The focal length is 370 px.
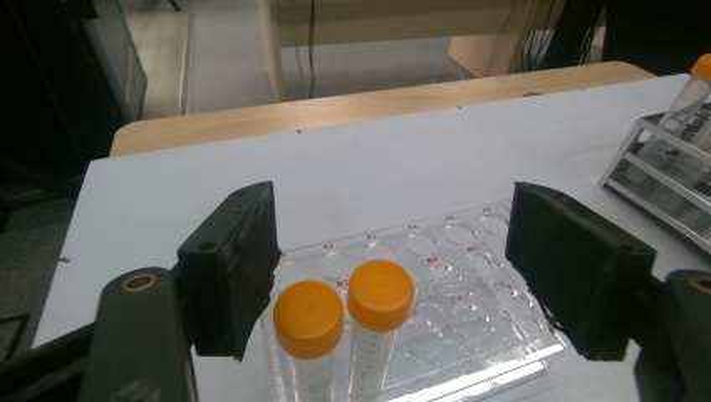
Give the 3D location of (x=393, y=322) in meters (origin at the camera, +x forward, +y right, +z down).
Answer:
(0.115, 0.012, 0.038)

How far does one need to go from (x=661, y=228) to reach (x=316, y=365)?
1.102 ft

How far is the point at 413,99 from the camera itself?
500 millimetres

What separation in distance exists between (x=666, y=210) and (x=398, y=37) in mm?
1461

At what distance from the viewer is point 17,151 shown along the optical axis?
1112 millimetres

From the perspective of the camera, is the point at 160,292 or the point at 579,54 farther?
the point at 579,54

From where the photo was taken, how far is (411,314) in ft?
0.539

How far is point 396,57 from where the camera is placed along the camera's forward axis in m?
2.266

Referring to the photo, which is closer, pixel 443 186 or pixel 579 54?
pixel 443 186

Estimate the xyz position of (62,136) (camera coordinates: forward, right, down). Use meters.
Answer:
(1.120, -0.907, -0.201)

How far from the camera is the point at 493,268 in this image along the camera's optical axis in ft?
0.607

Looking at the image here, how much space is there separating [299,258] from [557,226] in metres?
0.125

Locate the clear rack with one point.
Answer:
(470, 335)

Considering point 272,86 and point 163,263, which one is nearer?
point 163,263

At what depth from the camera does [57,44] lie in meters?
1.033

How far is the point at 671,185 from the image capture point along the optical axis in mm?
286

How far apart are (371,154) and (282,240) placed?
137 millimetres

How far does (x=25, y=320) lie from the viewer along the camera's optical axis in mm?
929
